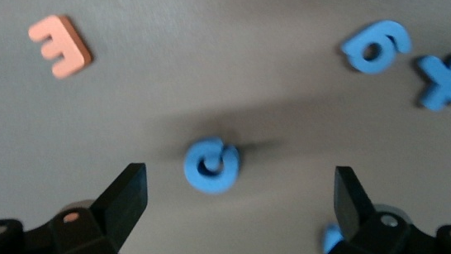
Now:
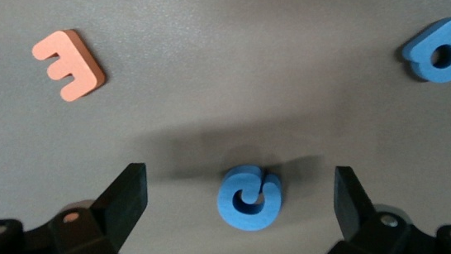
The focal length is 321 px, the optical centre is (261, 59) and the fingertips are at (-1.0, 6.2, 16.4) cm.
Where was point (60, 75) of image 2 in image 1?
[52, 54]
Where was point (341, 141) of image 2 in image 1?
[290, 120]
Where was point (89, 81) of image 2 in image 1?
[78, 61]
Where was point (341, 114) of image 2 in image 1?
[291, 97]
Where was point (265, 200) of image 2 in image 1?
[225, 167]
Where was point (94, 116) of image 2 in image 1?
[80, 91]
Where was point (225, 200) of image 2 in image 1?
[191, 166]
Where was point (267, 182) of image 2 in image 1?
[226, 151]
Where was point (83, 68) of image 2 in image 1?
[72, 49]
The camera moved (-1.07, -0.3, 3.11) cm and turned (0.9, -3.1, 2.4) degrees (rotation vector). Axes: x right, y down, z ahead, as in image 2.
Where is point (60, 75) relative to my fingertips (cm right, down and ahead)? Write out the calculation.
Match in image 1: (52, 54)
Lens distortion: small
Without the rotation = (52, 54) rotated by (-0.9, 3.1, -2.4) degrees = (76, 67)
Shift in x = 76 - 60 = 16 px
Pixels from centre = 76 - 261 = -185 px
Depth = (focal length · move right - pixels from centre · move ahead) / shift = (321 · (-1.07) - (-185) · 3.11) / 16 = (-343.47 - (-575.35)) / 16 = 231.88 / 16 = 14.5 cm
Right of the camera = (x - centre x) · depth / focal length = (60 - 261) · 14.5 / 321 = -9.1 cm
Down from the camera = (y - centre y) · depth / focal length = (75 - 59) · 14.5 / 321 = 0.7 cm
From the fingertips = (right, down, depth) - fingertips = (-9.1, 0.7, 14.5) - (-1.0, 6.2, 16.4) = (-8.1, -5.5, -1.9) cm
Would the fingertips close on that exact spot? no
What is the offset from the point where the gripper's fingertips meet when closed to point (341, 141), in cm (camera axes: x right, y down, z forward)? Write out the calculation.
Match in image 1: (290, 120)
Lens distortion: small
Without the rotation = (290, 120) rotated by (-0.9, 3.1, -2.4) degrees = (310, 124)
Shift in x = 310 - 341 = -31 px
Pixels from centre = 310 - 261 = 49 px
Depth = (focal length · move right - pixels from centre · move ahead) / shift = (321 · (-1.07) - 49 · 3.11) / (-31) = (-343.47 - 152.39) / (-31) = -495.86 / (-31) = 16.0 cm
Right of the camera = (x - centre x) · depth / focal length = (341 - 261) · 16.0 / 321 = 4.0 cm
Down from the camera = (y - centre y) · depth / focal length = (141 - 59) · 16.0 / 321 = 4.1 cm
From the fingertips = (right, down, depth) - fingertips = (4.0, 4.1, 16.0) - (-1.0, 6.2, 16.4) = (5.0, -2.1, -0.4) cm
Would the fingertips close on that exact spot? no
